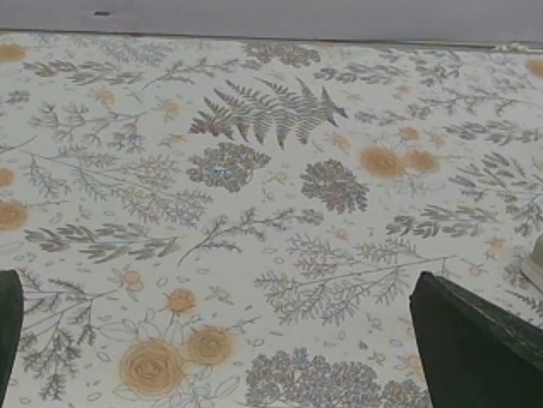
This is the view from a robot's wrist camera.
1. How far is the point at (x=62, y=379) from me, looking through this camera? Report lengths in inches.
Close to 15.7 in.
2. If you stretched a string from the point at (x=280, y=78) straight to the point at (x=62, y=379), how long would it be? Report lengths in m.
I get 0.374 m.
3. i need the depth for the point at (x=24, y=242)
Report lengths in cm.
I'd say 46.2 cm.
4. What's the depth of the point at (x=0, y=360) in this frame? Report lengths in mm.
133 mm.
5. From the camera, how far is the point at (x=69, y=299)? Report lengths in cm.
That's 43.8 cm.
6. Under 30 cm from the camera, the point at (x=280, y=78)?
No.
